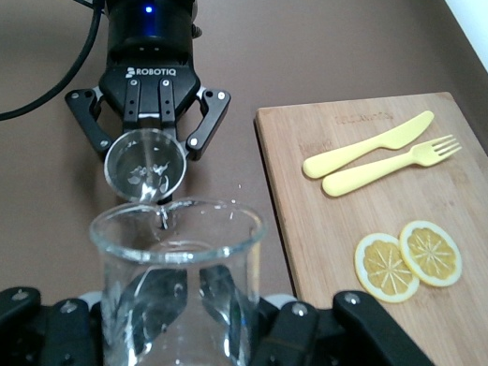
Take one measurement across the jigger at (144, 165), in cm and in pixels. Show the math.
Real span ~ 4.9 cm
Edges: (104, 165), (186, 165)
Span in the image = 186 - 104 = 82 px
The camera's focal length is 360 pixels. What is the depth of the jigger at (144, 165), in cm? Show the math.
Depth = focal length * real span / span in the image = 360 * 4.9 / 82 = 21.5 cm
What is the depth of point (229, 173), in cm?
37.7
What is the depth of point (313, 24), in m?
0.499
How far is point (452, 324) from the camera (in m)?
0.303
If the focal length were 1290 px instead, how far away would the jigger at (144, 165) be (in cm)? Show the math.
Depth = focal length * real span / span in the image = 1290 * 4.9 / 82 = 77.1 cm
